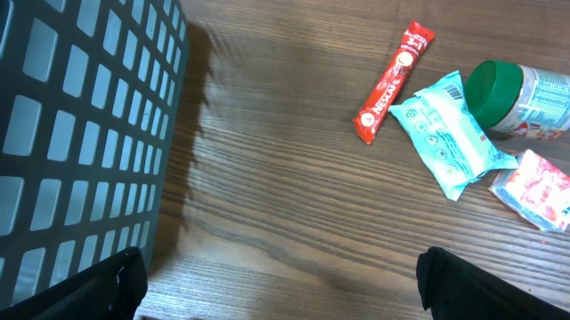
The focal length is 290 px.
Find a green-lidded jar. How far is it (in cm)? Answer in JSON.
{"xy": [517, 94], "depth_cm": 26.5}
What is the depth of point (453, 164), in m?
0.296
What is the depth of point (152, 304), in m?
0.324
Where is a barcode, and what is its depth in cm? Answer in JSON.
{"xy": [451, 89], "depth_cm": 30.1}
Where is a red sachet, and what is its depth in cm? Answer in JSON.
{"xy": [419, 36], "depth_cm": 33.3}
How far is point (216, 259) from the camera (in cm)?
32.6
